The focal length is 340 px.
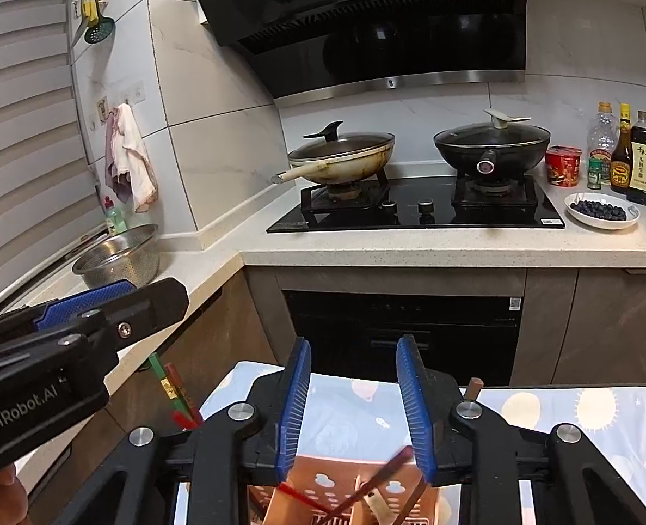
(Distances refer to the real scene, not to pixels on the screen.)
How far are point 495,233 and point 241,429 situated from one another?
0.702 meters

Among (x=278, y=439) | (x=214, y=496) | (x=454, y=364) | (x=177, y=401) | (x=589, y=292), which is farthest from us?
(x=454, y=364)

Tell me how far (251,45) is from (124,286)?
3.428 ft

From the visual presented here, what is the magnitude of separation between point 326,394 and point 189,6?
1.074 metres

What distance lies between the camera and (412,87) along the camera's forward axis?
102.0 cm

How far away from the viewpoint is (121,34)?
0.675 m

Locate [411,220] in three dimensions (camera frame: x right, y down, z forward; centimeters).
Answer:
(21.2, -10.0, 78.6)

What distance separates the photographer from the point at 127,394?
533mm

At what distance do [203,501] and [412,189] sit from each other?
1.032m

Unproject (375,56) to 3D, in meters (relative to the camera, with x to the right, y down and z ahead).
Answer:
(0.152, -0.654, 0.918)

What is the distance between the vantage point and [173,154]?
2.624 feet

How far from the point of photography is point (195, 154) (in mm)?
868

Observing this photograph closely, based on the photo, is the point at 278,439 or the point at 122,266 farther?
the point at 122,266

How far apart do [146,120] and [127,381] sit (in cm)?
66.6

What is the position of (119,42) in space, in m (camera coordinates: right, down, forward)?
(-0.611, -0.631, 0.691)

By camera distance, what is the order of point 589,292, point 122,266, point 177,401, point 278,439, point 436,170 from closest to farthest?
point 278,439 < point 177,401 < point 589,292 < point 122,266 < point 436,170

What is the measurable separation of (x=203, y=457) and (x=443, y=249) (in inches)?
25.24

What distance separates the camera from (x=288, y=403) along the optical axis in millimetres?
86

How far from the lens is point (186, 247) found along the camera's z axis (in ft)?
3.055

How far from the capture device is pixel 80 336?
0.067 metres

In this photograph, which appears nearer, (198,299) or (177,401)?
(177,401)

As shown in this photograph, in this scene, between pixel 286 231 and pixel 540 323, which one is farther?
pixel 286 231

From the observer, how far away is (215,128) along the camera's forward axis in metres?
0.933
